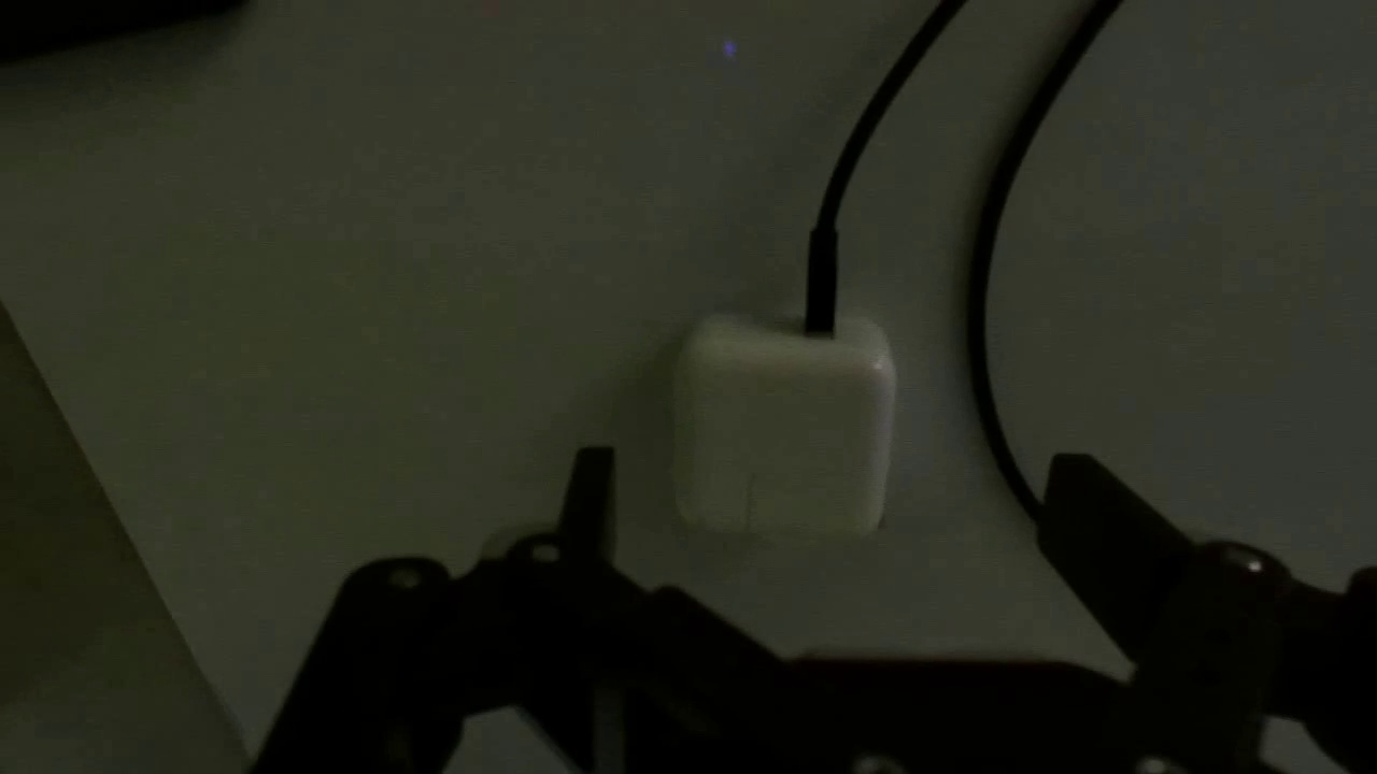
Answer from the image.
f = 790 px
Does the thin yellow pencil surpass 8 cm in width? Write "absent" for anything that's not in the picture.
absent

